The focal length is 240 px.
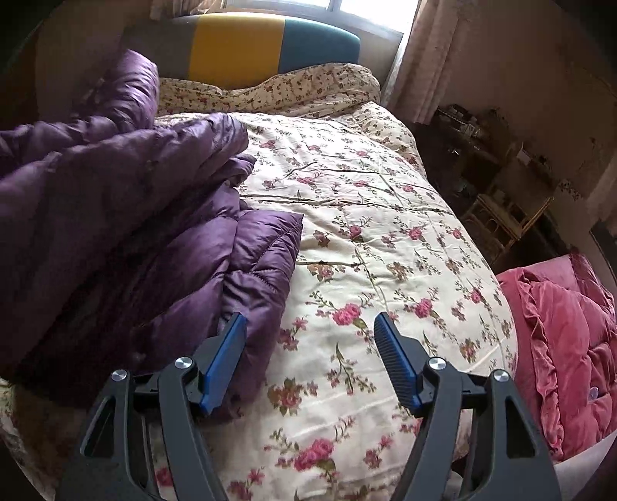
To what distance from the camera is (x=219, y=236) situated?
0.507 ft

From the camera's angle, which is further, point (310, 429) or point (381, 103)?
point (381, 103)

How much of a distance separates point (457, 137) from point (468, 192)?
39.0 cm

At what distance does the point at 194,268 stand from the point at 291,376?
0.101 m

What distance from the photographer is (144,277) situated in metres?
0.119

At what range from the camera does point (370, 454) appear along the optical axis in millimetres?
124

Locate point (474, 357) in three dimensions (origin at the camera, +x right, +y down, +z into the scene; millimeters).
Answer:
(180, 107, 192)

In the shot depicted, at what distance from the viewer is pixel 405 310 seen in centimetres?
21.8

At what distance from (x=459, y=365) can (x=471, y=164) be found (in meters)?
1.463

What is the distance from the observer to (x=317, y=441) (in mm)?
127

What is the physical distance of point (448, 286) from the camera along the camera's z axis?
251 millimetres

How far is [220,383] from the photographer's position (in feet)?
0.243

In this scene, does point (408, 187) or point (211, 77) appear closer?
point (408, 187)

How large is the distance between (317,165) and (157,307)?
0.311m

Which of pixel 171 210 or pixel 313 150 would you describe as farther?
pixel 313 150

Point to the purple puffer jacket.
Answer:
[116, 216]

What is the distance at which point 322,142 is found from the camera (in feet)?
1.379

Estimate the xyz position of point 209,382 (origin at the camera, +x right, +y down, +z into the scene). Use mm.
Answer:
(-32, 41, 66)
